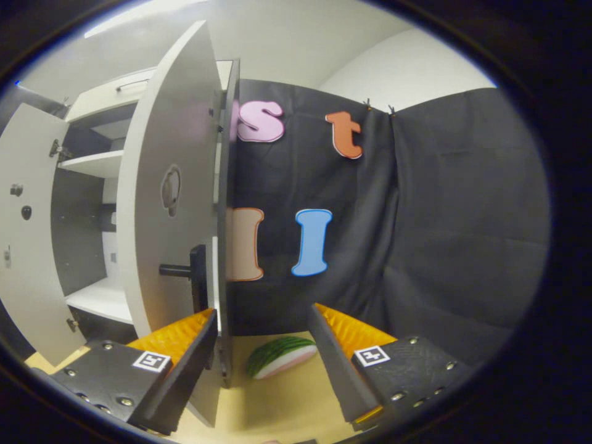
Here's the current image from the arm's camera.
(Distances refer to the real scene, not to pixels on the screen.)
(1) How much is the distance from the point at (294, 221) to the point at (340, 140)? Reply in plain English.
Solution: About 47.2 centimeters.
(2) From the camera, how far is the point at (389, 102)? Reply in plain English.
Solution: The camera is 98.6 centimeters from the point at (389, 102).
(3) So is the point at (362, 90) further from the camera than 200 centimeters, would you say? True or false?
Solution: False
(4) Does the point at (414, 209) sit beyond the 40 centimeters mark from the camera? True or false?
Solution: True
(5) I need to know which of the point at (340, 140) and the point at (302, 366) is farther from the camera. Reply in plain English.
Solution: the point at (340, 140)
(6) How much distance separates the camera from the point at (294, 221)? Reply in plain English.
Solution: Looks like 76.8 centimeters.
